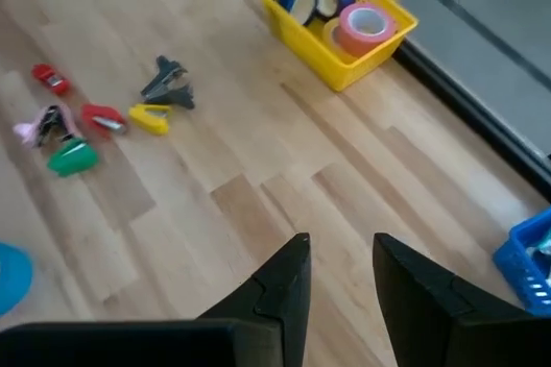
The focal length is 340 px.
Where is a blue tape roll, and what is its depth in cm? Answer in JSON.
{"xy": [2, 293], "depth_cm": 25.8}
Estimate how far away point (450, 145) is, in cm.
37.1
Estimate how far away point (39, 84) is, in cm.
35.9
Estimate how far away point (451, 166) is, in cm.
36.1
